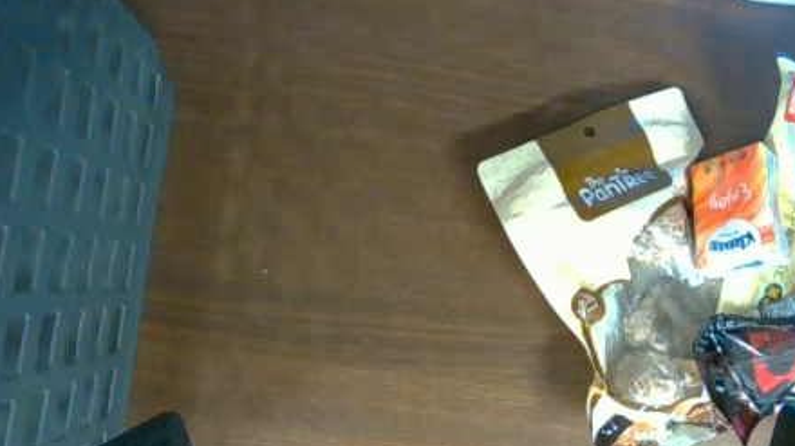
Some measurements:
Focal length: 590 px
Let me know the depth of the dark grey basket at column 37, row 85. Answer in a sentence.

The camera sees the dark grey basket at a depth of 9.9 in.

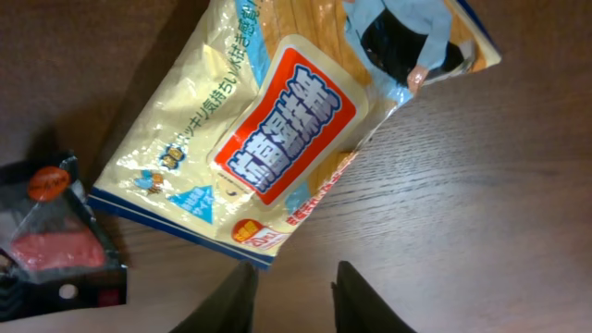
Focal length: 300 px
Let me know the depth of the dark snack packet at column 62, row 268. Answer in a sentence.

The camera sees the dark snack packet at a depth of 8.0 in.

